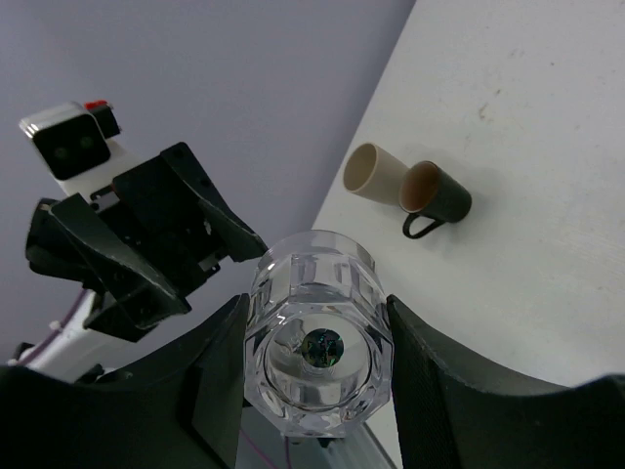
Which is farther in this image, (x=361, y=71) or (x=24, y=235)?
(x=361, y=71)

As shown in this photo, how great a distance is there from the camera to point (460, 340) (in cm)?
46.2

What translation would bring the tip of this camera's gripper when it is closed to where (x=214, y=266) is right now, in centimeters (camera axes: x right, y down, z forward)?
(-8.3, 0.3, 15.7)

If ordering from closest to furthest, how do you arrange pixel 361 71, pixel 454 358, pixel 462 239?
pixel 454 358 < pixel 462 239 < pixel 361 71

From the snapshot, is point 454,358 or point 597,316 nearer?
point 454,358

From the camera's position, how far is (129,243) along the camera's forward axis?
277 millimetres

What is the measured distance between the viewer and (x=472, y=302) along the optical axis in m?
0.46

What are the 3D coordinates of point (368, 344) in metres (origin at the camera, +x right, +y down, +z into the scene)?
(0.015, 0.032, 0.119)

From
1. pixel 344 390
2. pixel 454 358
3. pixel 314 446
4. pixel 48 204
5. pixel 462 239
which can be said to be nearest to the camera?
pixel 454 358

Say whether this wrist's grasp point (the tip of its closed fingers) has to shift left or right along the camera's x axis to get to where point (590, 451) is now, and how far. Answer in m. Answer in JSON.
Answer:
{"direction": "right", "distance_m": 0.025}

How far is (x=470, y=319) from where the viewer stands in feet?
1.50

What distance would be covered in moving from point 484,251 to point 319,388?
40.2cm

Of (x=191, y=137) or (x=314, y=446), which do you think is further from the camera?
(x=191, y=137)

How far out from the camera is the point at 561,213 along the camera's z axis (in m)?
0.40

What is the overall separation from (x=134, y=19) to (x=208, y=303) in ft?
1.83

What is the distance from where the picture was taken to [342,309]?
11.8 cm

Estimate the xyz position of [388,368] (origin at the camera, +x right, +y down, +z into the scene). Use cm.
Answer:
(2.1, 4.0, 12.0)

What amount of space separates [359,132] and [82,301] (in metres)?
0.58

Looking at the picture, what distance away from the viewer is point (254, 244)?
239 mm

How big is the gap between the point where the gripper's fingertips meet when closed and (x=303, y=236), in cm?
2.6

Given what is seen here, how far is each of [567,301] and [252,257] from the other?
1.038ft

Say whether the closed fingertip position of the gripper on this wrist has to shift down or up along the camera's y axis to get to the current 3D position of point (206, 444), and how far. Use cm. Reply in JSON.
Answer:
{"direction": "down", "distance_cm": 2.4}

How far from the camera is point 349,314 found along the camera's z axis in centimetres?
11.8

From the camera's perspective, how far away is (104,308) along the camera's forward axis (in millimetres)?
377

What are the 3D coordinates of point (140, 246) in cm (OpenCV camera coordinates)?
(-13.1, 0.4, 27.7)

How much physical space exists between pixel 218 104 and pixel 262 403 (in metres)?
0.68

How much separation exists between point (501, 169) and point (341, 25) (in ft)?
1.52
